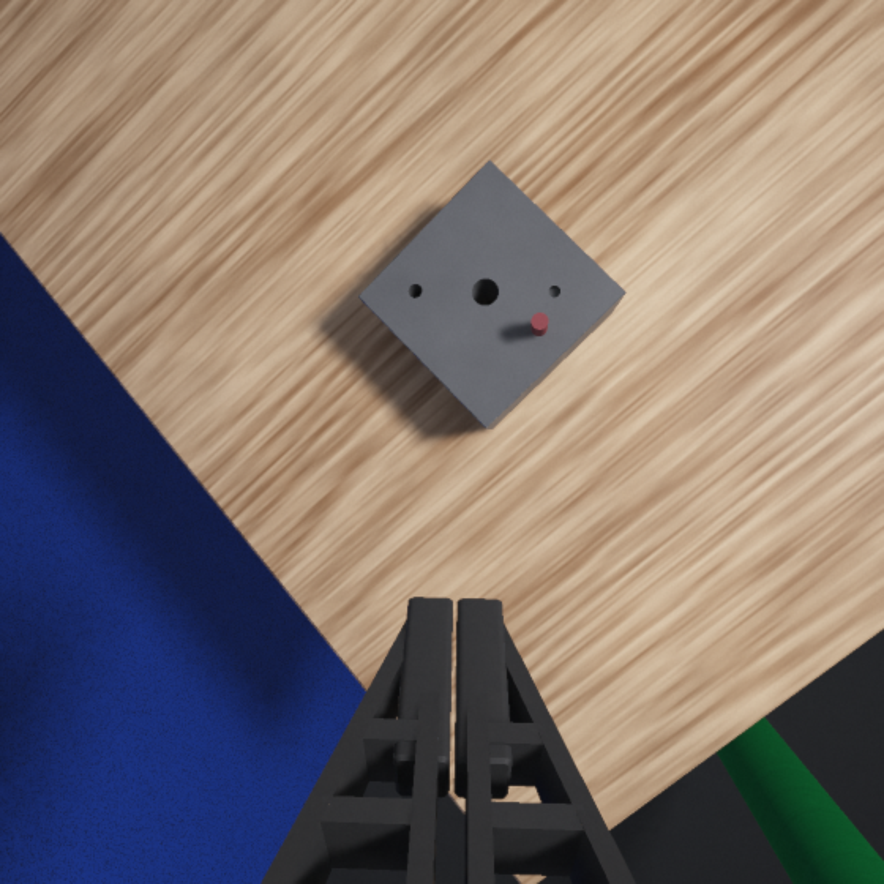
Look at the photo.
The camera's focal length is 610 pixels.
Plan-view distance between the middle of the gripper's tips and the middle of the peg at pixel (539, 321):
7.3 cm
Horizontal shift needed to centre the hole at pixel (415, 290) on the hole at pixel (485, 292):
2.8 cm
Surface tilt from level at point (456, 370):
0°
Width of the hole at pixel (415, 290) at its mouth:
0.6 cm
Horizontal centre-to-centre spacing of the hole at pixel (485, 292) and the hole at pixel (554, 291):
2.7 cm
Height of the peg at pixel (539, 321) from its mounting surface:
1.6 cm
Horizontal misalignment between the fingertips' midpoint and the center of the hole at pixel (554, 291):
8.8 cm
